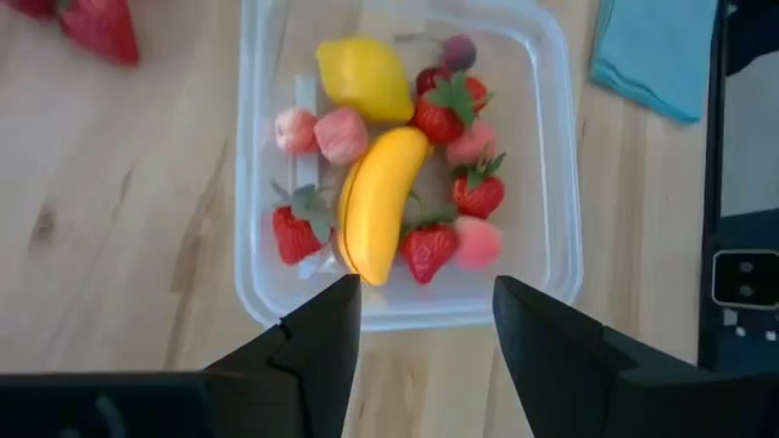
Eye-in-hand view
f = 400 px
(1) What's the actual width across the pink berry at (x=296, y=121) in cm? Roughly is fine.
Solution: approximately 2 centimeters
